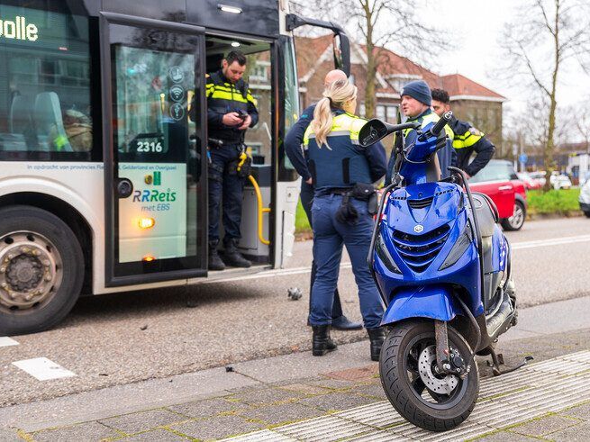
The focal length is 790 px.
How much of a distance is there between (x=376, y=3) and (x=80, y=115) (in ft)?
67.2

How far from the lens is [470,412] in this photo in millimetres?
3671

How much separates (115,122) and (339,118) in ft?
7.07

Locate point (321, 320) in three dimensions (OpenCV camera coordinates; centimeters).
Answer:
(18, 69, 549)

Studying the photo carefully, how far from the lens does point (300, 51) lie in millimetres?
25359

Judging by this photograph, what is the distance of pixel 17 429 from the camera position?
12.1 feet

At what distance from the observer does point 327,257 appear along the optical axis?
556cm

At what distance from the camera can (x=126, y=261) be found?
6727 millimetres

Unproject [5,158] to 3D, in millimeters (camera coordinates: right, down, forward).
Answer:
(-2216, -476, 6064)

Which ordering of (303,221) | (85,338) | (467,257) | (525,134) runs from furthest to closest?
1. (525,134)
2. (303,221)
3. (85,338)
4. (467,257)

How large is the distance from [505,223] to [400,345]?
45.9 feet

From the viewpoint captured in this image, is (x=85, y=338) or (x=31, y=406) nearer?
(x=31, y=406)

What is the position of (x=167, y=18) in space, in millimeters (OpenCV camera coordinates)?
(-1116, -1781, 6934)

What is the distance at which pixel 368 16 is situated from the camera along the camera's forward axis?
83.9 feet

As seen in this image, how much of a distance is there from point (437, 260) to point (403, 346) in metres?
0.46

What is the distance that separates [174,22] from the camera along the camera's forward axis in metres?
6.98

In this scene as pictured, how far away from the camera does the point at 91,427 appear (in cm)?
368

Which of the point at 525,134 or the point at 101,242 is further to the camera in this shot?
the point at 525,134

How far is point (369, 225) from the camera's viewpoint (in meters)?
5.50

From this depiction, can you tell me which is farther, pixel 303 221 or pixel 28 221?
pixel 303 221

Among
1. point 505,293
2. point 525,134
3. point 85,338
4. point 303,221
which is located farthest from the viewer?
point 525,134

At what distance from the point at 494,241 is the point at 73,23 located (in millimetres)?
3899

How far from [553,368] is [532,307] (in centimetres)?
297
